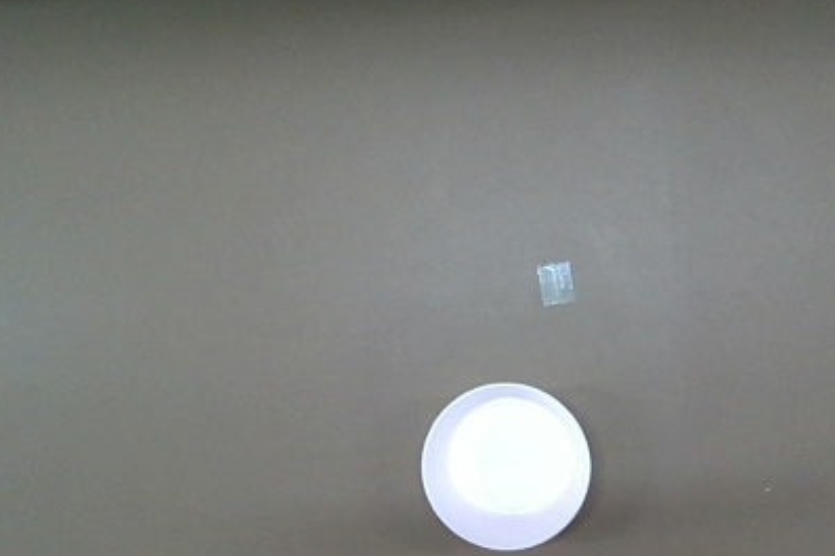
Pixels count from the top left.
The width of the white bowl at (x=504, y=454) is 12 centimetres.
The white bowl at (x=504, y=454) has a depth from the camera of 61 centimetres.
